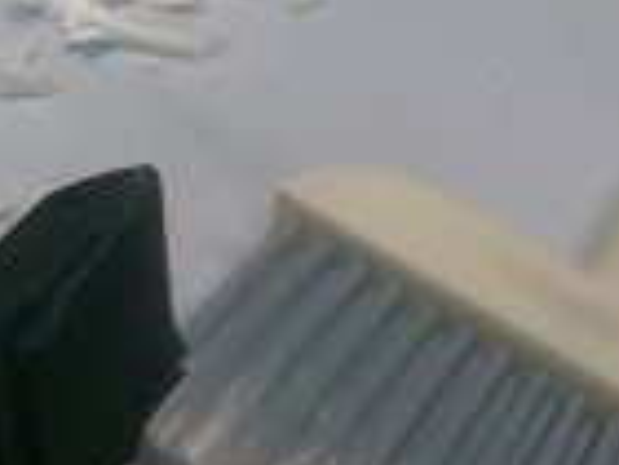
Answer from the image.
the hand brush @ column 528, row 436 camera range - 20 centimetres
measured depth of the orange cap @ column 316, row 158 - not in the image
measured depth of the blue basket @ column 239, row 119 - no blue basket in this image
